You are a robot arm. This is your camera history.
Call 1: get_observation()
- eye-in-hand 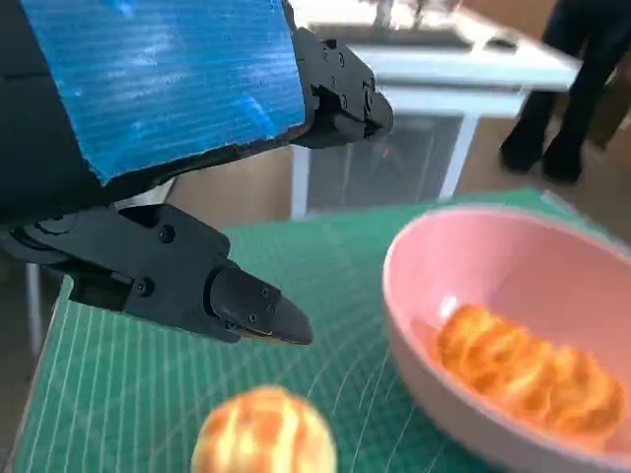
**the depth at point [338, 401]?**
10.9 in.

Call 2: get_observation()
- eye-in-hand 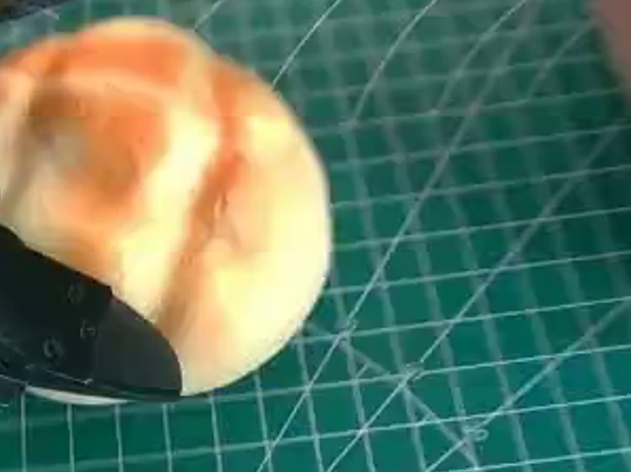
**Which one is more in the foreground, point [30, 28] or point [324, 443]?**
Point [324, 443].

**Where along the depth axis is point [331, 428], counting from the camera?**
6.6 in.

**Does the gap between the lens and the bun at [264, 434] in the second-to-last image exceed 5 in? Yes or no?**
Yes.

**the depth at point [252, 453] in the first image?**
7.5 in.

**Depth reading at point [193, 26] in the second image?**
8.0 in.

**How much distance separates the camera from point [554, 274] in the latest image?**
7.3 in.

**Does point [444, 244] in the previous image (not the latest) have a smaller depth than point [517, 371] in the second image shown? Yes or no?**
No.

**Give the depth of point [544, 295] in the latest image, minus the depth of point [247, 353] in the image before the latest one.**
-4.7 in.

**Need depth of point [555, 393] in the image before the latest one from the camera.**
8.2 in.

